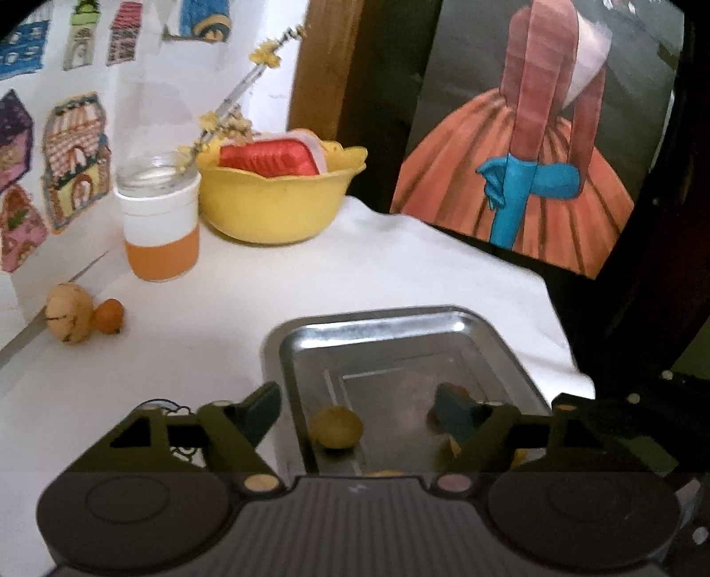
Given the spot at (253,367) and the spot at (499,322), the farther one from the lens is the spot at (499,322).
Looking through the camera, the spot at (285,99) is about 42 centimetres away.
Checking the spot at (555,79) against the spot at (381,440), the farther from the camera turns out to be the spot at (555,79).
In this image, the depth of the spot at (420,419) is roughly 22 centimetres.
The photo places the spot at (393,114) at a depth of 60 centimetres.
